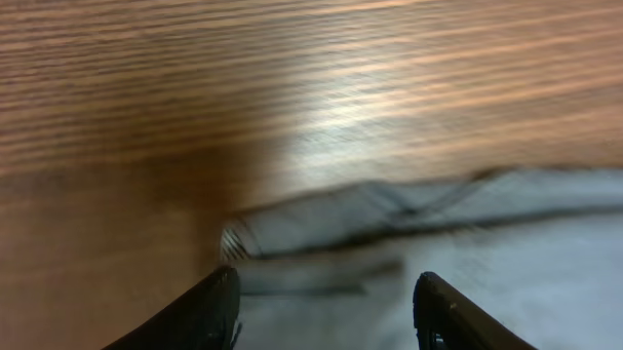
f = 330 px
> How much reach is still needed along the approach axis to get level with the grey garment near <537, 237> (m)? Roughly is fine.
about 0.05 m
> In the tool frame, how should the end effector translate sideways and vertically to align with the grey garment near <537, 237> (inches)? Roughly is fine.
right: 4 in, down: 1 in
